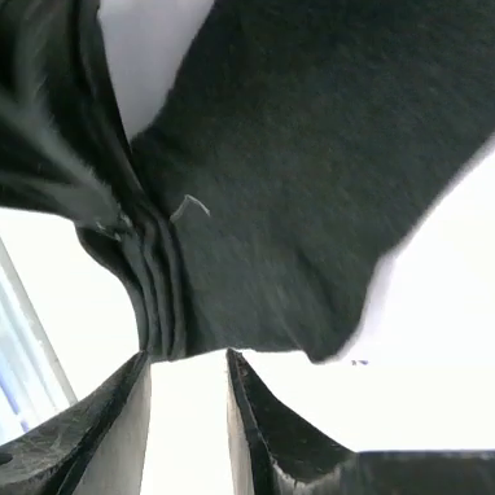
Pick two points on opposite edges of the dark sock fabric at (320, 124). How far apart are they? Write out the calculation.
True span ≈ 8.8 cm
Opposite edges: (203, 27), (426, 212)
Span in pixels = √((426 − 203)² + (212 − 27)²) = 290 px
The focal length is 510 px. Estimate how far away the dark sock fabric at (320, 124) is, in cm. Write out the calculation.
Depth = focal length × true span / span in pixels = 510 × 8.8 / 290 = 15.5 cm
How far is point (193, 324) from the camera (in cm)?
20.3
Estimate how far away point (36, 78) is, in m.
0.124
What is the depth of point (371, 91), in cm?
13.5
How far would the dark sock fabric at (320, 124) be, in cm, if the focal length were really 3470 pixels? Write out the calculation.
Depth = focal length × true span / span in pixels = 3470 × 8.8 / 290 = 105.3 cm
